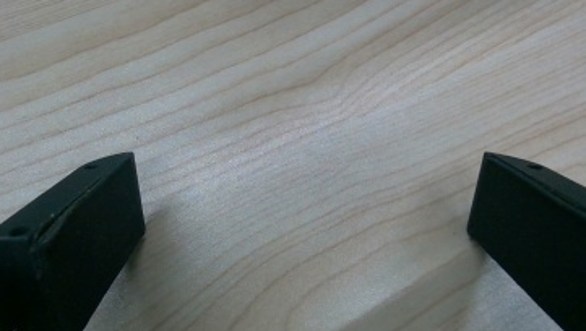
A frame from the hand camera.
What depth does the camera see the spot at pixel [560, 154] at? (in mm) Number only. -> 107
Which is the more faraway one, the spot at pixel [221, 245] or the spot at pixel [515, 65]? -> spot at pixel [515, 65]
Depth reading at the spot at pixel [221, 193]? (in mm) Number only. -> 95
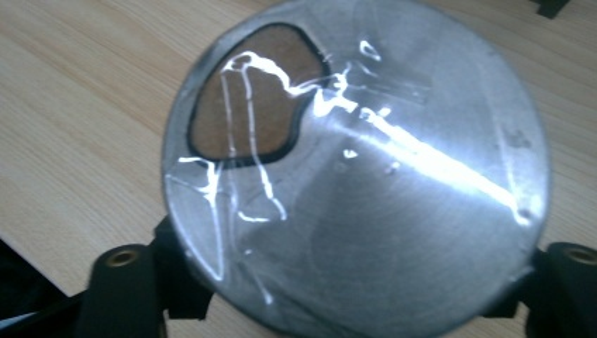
What depth does the camera see the spot at pixel [182, 314] at? (in mm) Number only. -> 78
Which is the more faraway one, the spot at pixel [178, 311] or the spot at pixel [16, 161]? -> spot at pixel [16, 161]
Depth reading at the spot at pixel [20, 192]? (in mm) Number only. -> 149
